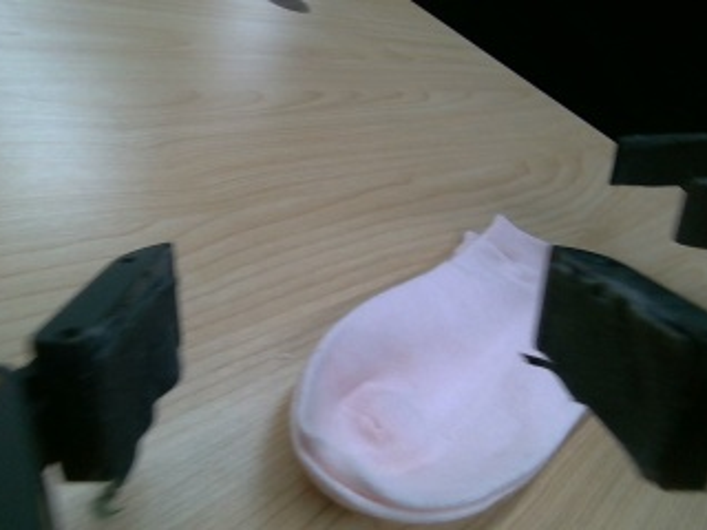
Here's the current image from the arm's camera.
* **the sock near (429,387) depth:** 16 cm
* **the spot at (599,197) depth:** 39 cm
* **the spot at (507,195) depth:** 32 cm
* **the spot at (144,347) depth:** 7 cm
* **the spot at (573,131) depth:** 49 cm
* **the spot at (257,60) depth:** 32 cm
